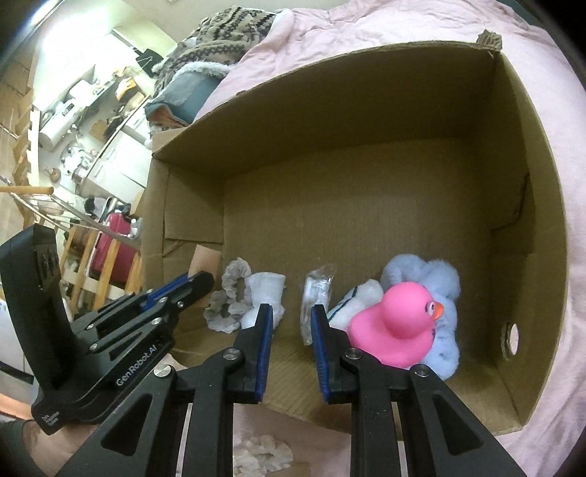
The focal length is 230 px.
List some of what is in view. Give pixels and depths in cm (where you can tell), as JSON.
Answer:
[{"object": "blue plush", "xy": [440, 279], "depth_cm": 11.0}, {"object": "plastic packet", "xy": [315, 294], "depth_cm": 15.9}, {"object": "pink duck", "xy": [397, 323], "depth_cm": 9.3}, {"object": "white scrap", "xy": [262, 453]}, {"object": "grey scrunchie", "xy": [229, 294], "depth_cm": 23.8}, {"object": "cardboard box", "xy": [366, 176], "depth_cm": 17.5}]

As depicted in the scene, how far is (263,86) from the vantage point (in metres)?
0.104

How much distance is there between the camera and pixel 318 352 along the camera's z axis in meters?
0.084

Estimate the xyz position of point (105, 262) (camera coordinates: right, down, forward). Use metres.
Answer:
(-1.349, 0.060, 1.224)

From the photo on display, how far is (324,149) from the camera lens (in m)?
0.189

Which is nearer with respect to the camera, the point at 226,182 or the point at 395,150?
the point at 395,150

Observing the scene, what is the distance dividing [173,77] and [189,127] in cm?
52.6

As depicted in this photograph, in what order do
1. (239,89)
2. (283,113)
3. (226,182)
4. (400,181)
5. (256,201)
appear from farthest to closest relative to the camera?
1. (239,89)
2. (226,182)
3. (256,201)
4. (400,181)
5. (283,113)

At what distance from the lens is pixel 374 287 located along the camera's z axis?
149 mm

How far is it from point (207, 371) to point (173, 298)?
99mm

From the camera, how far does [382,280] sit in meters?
0.149

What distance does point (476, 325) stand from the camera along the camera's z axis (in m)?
0.120

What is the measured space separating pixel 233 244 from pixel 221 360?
7.50 inches

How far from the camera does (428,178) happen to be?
0.483 ft

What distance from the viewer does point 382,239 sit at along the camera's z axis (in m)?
0.168

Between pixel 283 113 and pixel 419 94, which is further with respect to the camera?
pixel 283 113

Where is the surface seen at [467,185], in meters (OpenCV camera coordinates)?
(0.137, -0.053, 0.130)

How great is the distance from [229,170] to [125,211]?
217.2 cm
